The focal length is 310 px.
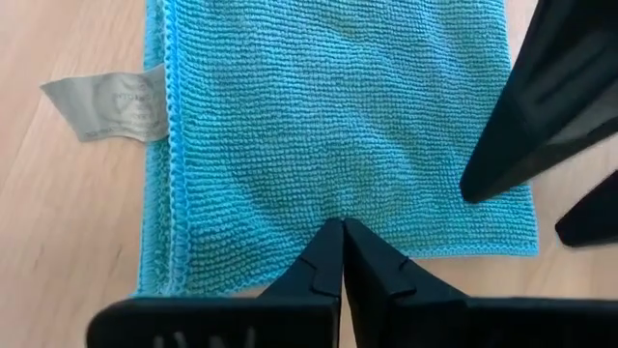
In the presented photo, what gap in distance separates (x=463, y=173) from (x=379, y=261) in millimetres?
68

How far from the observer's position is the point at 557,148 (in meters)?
0.089

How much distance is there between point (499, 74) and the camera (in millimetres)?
139

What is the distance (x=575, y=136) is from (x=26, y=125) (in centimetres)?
15.2

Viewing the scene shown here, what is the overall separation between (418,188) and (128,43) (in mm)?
112

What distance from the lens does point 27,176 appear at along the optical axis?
86mm

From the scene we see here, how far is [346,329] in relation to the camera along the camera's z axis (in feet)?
0.369

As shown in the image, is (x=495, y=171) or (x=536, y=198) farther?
(x=536, y=198)

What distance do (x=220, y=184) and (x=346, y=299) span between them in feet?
0.197

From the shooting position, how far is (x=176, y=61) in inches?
3.90

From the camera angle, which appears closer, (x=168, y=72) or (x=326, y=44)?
(x=168, y=72)

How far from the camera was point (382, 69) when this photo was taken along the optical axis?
4.89 inches

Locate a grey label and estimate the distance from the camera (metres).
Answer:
[106,104], 0.093 metres

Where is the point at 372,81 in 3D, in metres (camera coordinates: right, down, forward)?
(0.024, -0.037, 0.122)

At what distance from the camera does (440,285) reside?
61 mm

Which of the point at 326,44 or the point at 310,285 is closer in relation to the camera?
the point at 310,285

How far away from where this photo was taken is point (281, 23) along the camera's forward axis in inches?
4.43

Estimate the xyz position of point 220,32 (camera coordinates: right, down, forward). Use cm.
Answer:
(-3.1, -4.9, 10.6)
